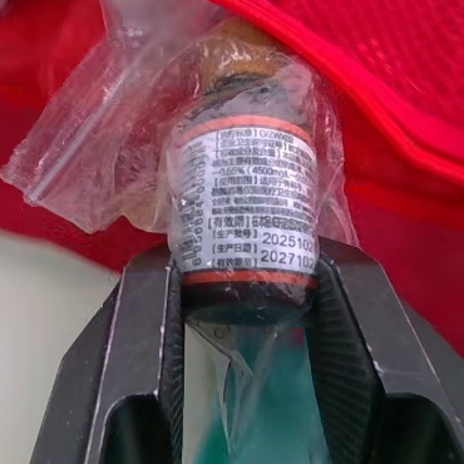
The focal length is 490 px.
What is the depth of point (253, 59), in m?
0.093
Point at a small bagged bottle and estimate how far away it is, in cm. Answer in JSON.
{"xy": [242, 167], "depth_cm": 7.9}
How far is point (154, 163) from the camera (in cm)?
9.7
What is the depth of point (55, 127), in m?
0.110
